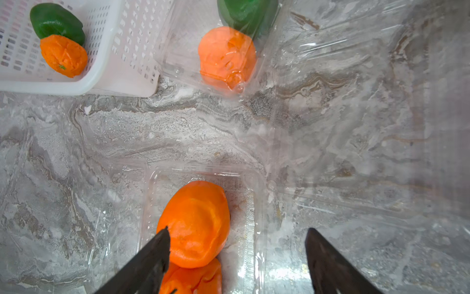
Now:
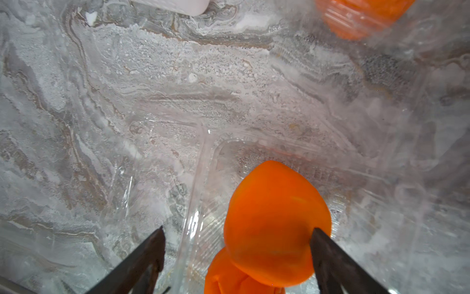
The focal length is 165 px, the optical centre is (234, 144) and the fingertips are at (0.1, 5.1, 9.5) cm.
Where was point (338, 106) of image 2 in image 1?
[241, 134]
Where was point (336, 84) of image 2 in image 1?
[237, 120]
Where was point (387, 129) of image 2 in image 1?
[272, 143]
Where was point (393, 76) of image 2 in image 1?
[267, 108]
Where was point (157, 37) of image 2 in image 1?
[128, 113]
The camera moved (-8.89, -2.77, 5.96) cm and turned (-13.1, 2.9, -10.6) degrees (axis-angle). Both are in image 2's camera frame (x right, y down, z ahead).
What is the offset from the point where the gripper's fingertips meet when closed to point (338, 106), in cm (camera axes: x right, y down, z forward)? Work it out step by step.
In image 1: (241, 134)
Lens distortion: small
Without the rotation = (241, 134) rotated by (13.1, -2.9, 10.6) degrees = (238, 96)
Disparity in x = 238 - 338 = -100 px
Pixels from centre = 238 - 234 = 4 px
Depth = (focal length · move right - pixels from centre · move ahead) / disparity = (165 · (-8.89) - 4 · 5.96) / (-100) = (-1466.85 - 23.84) / (-100) = -1490.69 / (-100) = 14.9 cm
Right of the camera ≈ 9.4 cm
Down from the camera ≈ -3.2 cm
From the fingertips = (right, down, depth) - fingertips = (9.4, -3.2, 14.9) - (0.1, 5.1, 9.5) = (9.3, -8.3, 5.4) cm
Between the fingers? no
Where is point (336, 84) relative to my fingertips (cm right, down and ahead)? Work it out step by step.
In image 1: (237, 120)
Lens distortion: small
Without the rotation = (237, 120) rotated by (13.1, -2.9, 10.6) degrees = (237, 80)
Disparity in x = 237 - 336 = -99 px
Pixels from centre = 237 - 234 = 3 px
Depth = (focal length · move right - pixels from centre · move ahead) / disparity = (165 · (-8.89) - 3 · 5.96) / (-99) = (-1466.85 - 17.88) / (-99) = -1484.73 / (-99) = 15.0 cm
Right of the camera ≈ 9.2 cm
Down from the camera ≈ -5.1 cm
From the fingertips = (right, down, depth) - fingertips = (9.2, -5.1, 15.0) - (0.1, 5.1, 9.5) = (9.1, -10.2, 5.5) cm
Between the fingers? no
